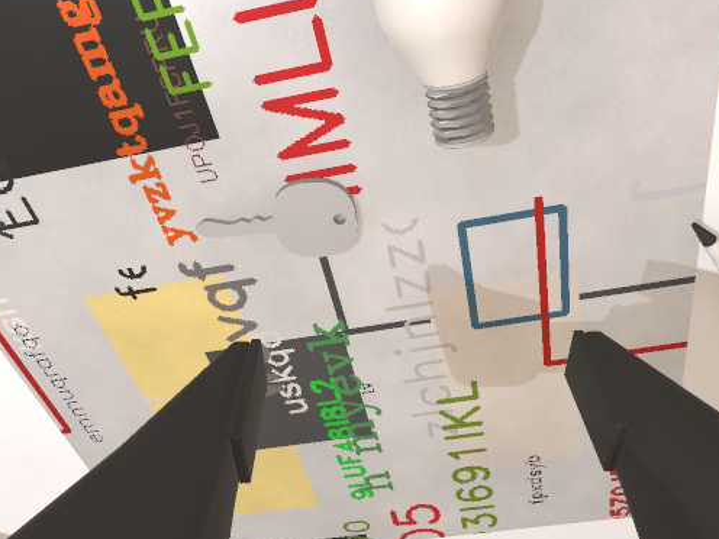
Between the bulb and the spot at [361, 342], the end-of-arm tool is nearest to the bulb.
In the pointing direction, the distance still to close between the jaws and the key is 7.9 centimetres.
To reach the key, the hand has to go left.
